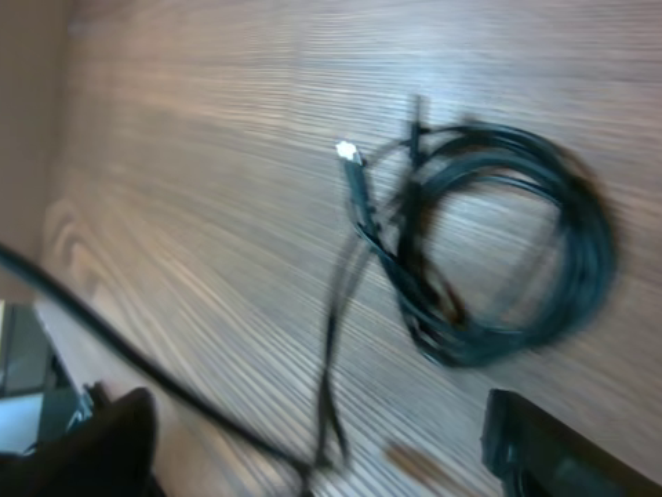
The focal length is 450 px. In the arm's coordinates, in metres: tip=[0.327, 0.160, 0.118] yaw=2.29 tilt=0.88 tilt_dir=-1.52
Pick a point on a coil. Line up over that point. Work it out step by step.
Coil: at (597, 262)
Spot straight below the gripper: (540, 348)
Gap right in the image: about 0.023 m
Gap up in the image: about 0.036 m
Image right, in the arm's axes = (cos(yaw), sin(yaw)) = (cos(2.29), sin(2.29)) = (-0.659, 0.752)
Image up, in the arm's axes = (-sin(yaw), cos(yaw)) = (-0.752, -0.659)
Move = gap right * image right + gap up * image up = 0.023 * (-0.659, 0.752) + 0.036 * (-0.752, -0.659) = (-0.042, -0.006) m
Goal = tip + move = (0.327, 0.160) + (-0.042, -0.006) = (0.285, 0.154) m
Distance to move = sqrt((-0.042)^2 + (-0.006)^2) = 0.042 m
Already lined up (within 0.02 m)? 0.042 >= 0.02, so no
